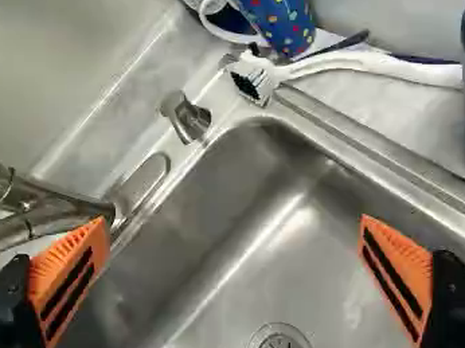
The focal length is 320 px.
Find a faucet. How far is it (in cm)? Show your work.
Location: (188, 118)
Opposite edges: (171, 93), (202, 135)
Size in the image = sqrt((202 - 171)^2 + (135 - 93)^2) = 52 px
True size: about 7.3 cm
Distance from the camera = focal length * true size / size in the image = 320 * 7.3 / 52 = 44.9 cm
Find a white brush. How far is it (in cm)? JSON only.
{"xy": [254, 77], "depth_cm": 39.0}
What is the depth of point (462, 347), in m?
0.102
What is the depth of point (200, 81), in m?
0.517
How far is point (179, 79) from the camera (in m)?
0.512
